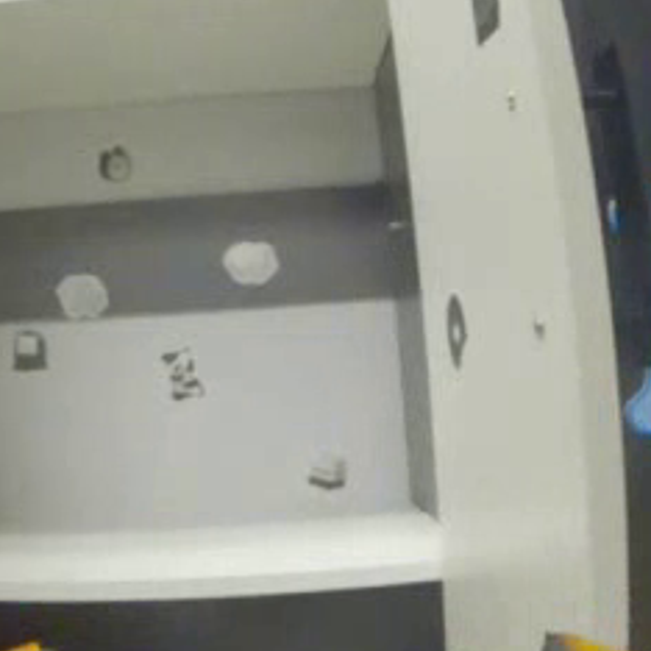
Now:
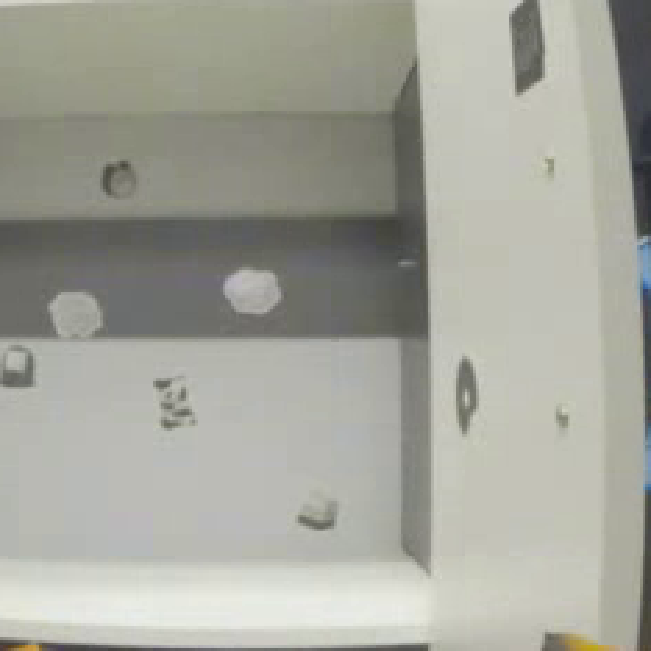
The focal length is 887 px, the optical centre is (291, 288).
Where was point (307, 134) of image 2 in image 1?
[292, 110]
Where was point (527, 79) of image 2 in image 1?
[484, 35]
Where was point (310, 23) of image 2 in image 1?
[287, 3]
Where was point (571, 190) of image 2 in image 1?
[532, 138]
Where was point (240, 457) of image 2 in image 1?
[249, 423]
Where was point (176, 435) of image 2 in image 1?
[186, 406]
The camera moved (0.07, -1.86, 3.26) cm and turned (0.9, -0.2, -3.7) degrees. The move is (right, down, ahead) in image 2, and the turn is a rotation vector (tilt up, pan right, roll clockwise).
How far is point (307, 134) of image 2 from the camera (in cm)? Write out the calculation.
Match in image 1: (292, 110)
Lens distortion: too large to triangulate
Depth by eye ≈ 79.1 cm
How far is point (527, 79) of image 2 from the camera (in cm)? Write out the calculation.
Match in image 1: (484, 35)
Lens distortion: too large to triangulate
Depth by eye ≈ 32.5 cm
